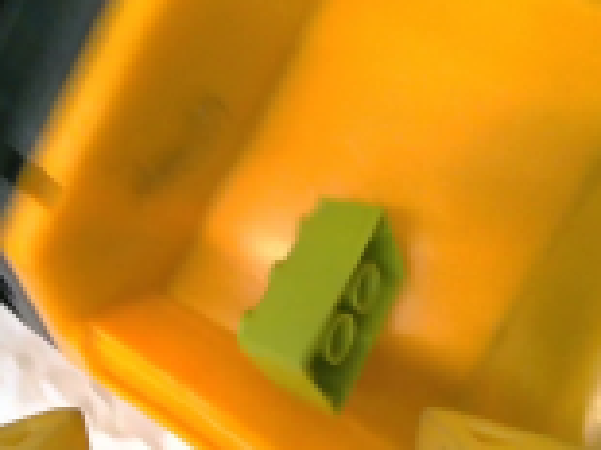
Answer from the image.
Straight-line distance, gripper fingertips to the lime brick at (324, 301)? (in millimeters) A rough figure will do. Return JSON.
{"answer_mm": 48}

